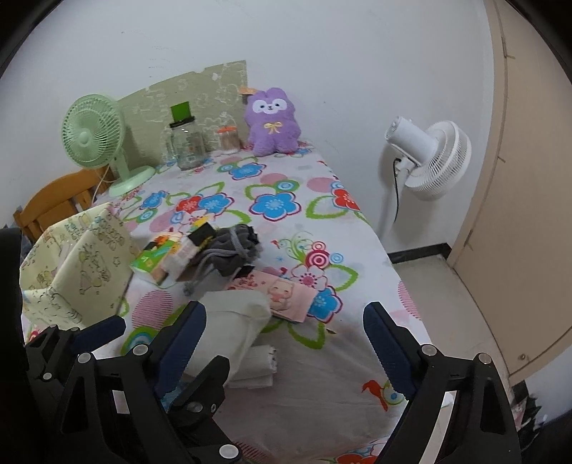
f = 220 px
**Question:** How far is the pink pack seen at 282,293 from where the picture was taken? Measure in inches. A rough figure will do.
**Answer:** Approximately 8 inches.

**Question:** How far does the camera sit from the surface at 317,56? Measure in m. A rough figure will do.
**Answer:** Depth: 0.47 metres.

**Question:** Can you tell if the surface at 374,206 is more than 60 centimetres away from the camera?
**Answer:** Yes

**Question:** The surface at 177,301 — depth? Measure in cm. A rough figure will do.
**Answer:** Estimated at 22 centimetres.

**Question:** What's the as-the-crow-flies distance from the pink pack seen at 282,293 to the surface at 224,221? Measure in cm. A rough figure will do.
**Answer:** They're about 17 centimetres apart.

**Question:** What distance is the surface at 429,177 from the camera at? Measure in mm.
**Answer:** Roughly 504 millimetres from the viewpoint.

